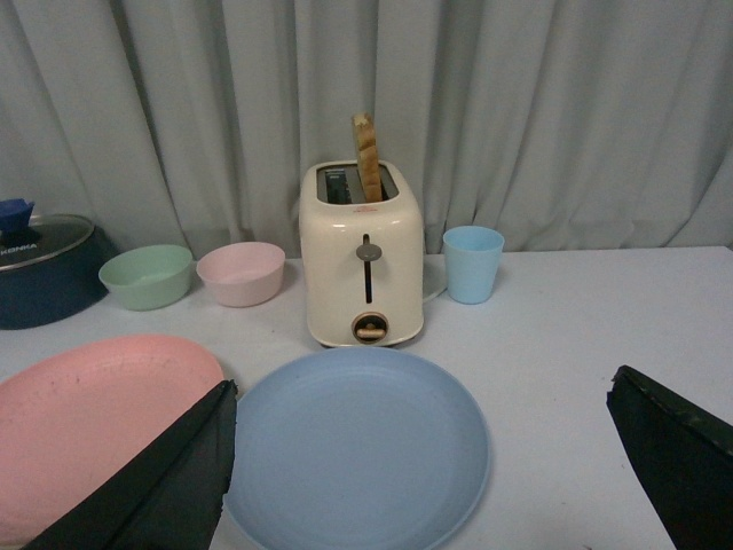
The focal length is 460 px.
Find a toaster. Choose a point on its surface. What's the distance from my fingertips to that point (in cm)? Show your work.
Where the fingertips would meet: at (402, 383), depth ≈ 10.0 cm
Toaster: at (360, 245), depth ≈ 44.3 cm
Ahead = object depth - fingertip depth = 44.3 - 10.0 = 34.3 cm
Right of the fingertips ≈ -1.4 cm
Down from the fingertips ≈ -5.6 cm
Distance = sqrt(ahead^2 + right^2 + down^2) = sqrt(34.3^2 + (-1.4)^2 + (-5.6)^2) = 34.8 cm
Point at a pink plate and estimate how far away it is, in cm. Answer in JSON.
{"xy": [89, 406], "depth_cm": 44.3}
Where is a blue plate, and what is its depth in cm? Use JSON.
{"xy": [362, 441], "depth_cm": 39.8}
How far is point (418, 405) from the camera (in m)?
0.434
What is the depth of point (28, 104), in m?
0.559
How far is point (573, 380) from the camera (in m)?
0.469
